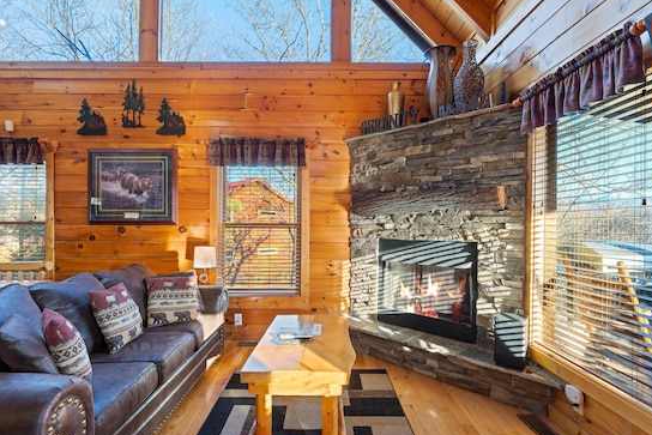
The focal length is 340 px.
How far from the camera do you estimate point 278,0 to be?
13.1 feet

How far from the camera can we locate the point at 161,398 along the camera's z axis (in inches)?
79.8

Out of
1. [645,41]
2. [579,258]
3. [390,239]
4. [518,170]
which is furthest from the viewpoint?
[390,239]

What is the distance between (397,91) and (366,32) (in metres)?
0.95

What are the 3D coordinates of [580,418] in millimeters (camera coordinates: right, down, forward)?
(1551, 1227, 2055)

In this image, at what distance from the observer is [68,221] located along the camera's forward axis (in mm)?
3867

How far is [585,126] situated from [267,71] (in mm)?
3060

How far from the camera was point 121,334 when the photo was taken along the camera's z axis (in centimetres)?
227

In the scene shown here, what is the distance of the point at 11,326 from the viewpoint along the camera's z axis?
149cm

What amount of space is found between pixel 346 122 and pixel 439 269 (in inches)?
74.2

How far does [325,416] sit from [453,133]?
7.86 ft

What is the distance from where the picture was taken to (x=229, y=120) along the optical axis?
391 centimetres

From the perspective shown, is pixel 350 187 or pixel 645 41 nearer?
pixel 645 41

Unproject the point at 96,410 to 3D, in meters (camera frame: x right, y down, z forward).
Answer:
(-1.01, 0.85, 1.49)

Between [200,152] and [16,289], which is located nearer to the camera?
[16,289]

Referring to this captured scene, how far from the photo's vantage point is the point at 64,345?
5.26 feet

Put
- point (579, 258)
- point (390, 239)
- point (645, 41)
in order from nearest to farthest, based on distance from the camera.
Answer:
1. point (645, 41)
2. point (579, 258)
3. point (390, 239)

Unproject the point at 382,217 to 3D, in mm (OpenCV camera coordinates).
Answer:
(598, 3, 3599)

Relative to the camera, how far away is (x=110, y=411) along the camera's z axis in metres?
1.54

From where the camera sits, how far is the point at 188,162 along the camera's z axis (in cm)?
389

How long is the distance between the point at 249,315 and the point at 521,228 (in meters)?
2.84

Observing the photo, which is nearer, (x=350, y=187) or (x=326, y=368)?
(x=326, y=368)

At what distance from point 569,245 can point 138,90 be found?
4361 millimetres
